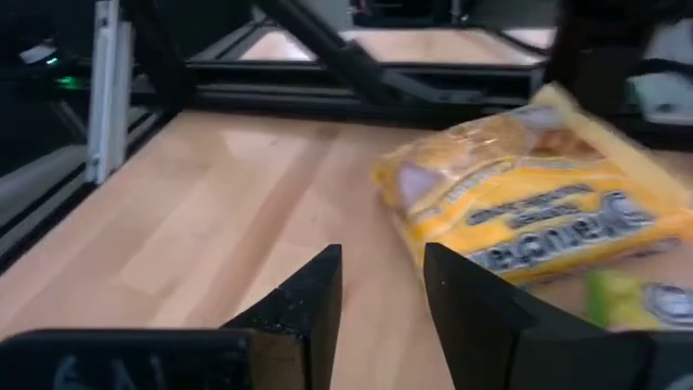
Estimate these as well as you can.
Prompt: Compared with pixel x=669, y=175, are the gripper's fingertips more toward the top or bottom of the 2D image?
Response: bottom

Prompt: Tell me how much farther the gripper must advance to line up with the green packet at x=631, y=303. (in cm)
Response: 1.3 cm

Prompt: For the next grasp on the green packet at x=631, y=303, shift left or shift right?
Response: right

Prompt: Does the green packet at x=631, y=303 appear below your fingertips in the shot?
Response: yes

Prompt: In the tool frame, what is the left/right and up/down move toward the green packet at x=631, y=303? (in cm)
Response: right by 9.8 cm, down by 2.9 cm

